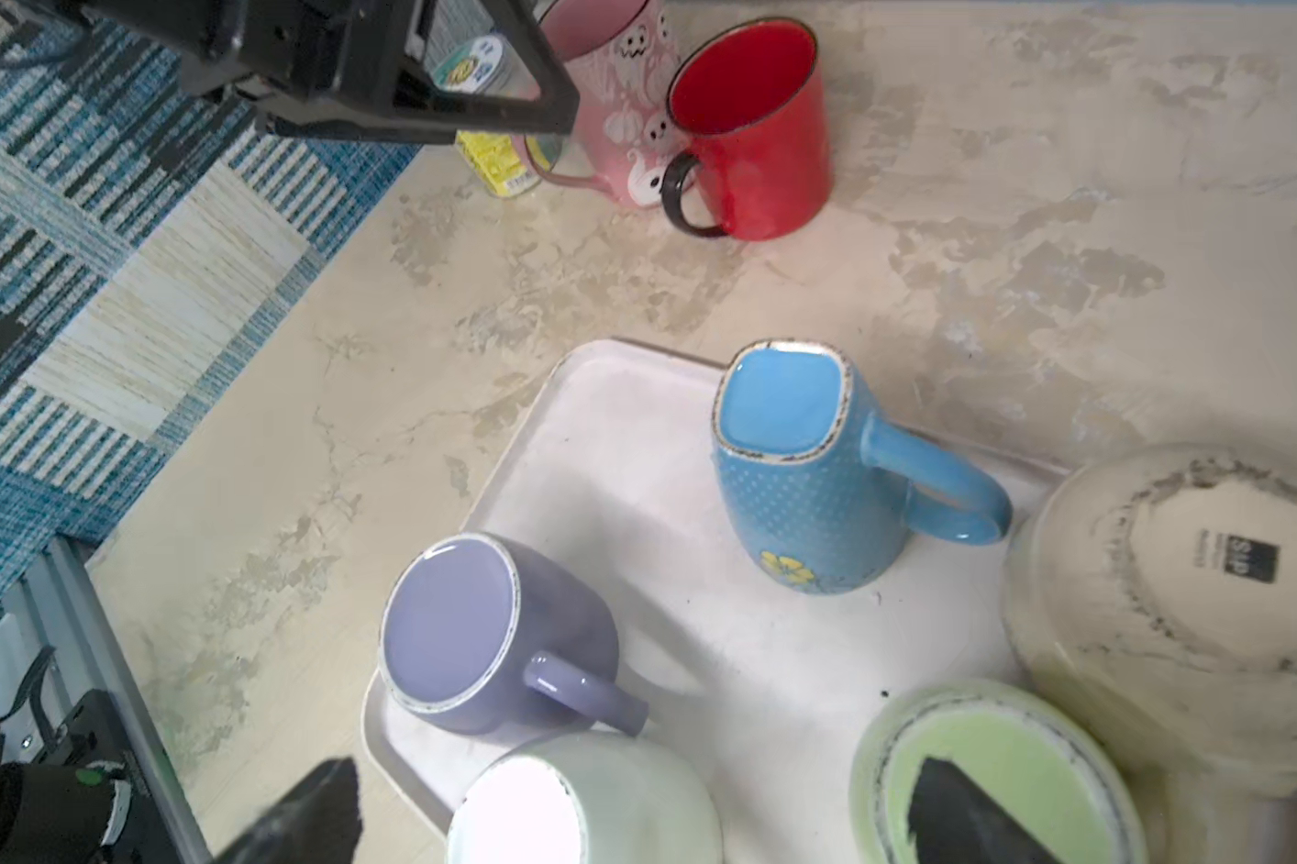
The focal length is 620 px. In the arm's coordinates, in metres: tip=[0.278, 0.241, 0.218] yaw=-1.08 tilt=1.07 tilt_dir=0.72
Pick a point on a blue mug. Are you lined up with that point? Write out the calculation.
Blue mug: at (825, 475)
Spot straight below the gripper: (818, 836)
Offset right in the image ≈ 0.032 m
Offset up in the image ≈ 0.101 m
Image right, in the arm's axes = (cos(yaw), sin(yaw)) = (cos(-1.08), sin(-1.08)) = (0.471, -0.882)
Image up, in the arm's axes = (-sin(yaw), cos(yaw)) = (0.882, 0.471)
Move = offset right × image right + offset up × image up = 0.032 × (0.471, -0.882) + 0.101 × (0.882, 0.471) = (0.104, 0.019) m
Goal = tip + move = (0.278, 0.241) + (0.104, 0.019) = (0.382, 0.260) m
Length of the move = √(0.104² + 0.019²) = 0.106 m
Lined up (within 0.02 m)? 0.106 ≥ 0.02, so no
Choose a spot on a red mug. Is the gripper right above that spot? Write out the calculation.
Red mug: at (747, 89)
Spot straight below the gripper: (818, 836)
Offset right in the image ≈ 0.028 m, ignoring height (the point only appears left of the landing spot because of the viewpoint)
Offset up in the image ≈ 0.385 m
Image right, in the arm's axes = (cos(yaw), sin(yaw)) = (cos(-1.08), sin(-1.08)) = (0.471, -0.882)
Image up, in the arm's axes = (-sin(yaw), cos(yaw)) = (0.882, 0.471)
Move = offset right × image right + offset up × image up = 0.028 × (0.471, -0.882) + 0.385 × (0.882, 0.471) = (0.353, 0.157) m
Goal = tip + move = (0.278, 0.241) + (0.353, 0.157) = (0.631, 0.398) m
Length of the move = √(0.353² + 0.157²) = 0.386 m
Lined up (within 0.02 m)? 0.386 ≥ 0.02, so no
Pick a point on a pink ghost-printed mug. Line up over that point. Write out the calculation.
Pink ghost-printed mug: at (642, 139)
Spot straight below the gripper: (818, 836)
Offset right in the image ≈ -0.044 m
Offset up in the image ≈ 0.374 m
Image right, in the arm's axes = (cos(yaw), sin(yaw)) = (cos(-1.08), sin(-1.08)) = (0.471, -0.882)
Image up, in the arm's axes = (-sin(yaw), cos(yaw)) = (0.882, 0.471)
Move = offset right × image right + offset up × image up = -0.044 × (0.471, -0.882) + 0.374 × (0.882, 0.471) = (0.309, 0.215) m
Goal = tip + move = (0.278, 0.241) + (0.309, 0.215) = (0.587, 0.456) m
Length of the move = √(0.309² + 0.215²) = 0.376 m
Lined up already (within 0.02 m)? 0.376 ≥ 0.02, so no
